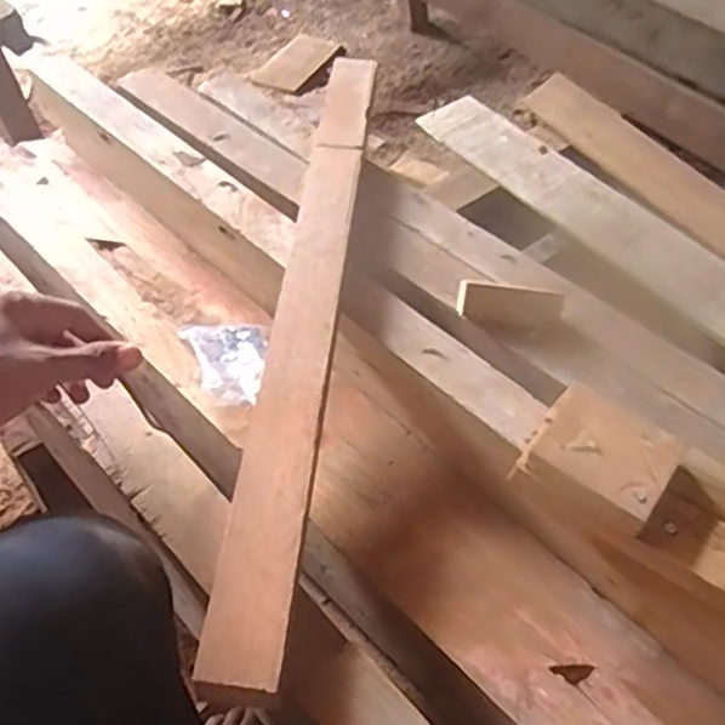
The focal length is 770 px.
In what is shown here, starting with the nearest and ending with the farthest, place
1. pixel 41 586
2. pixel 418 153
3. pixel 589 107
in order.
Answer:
pixel 41 586, pixel 589 107, pixel 418 153

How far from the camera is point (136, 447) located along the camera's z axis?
0.559 metres

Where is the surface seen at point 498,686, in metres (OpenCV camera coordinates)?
(0.089, 0.212, 0.504)

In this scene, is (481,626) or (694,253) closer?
(481,626)

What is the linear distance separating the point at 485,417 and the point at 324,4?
1547mm

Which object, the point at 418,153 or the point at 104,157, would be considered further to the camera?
the point at 418,153

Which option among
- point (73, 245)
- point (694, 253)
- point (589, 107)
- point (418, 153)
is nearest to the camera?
point (73, 245)

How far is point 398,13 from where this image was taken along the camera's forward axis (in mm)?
1803

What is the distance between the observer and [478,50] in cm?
171.2

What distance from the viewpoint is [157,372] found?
652 millimetres

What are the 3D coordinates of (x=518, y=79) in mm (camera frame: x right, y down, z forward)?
(335, -608, 1654)

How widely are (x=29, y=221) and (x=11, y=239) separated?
38mm

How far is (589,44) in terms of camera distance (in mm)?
1094

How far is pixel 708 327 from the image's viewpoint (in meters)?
0.843

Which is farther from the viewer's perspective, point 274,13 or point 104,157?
point 274,13

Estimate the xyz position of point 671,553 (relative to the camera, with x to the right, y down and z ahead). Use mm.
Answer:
(200, 124, 500)

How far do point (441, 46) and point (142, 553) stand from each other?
1574mm

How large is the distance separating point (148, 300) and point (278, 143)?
21.6 cm

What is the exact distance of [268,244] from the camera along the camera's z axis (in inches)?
27.84

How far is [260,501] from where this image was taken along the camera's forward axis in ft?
1.633

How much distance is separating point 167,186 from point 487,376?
39.3cm

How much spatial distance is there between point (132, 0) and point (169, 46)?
0.769ft

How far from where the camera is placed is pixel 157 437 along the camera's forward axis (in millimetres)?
568
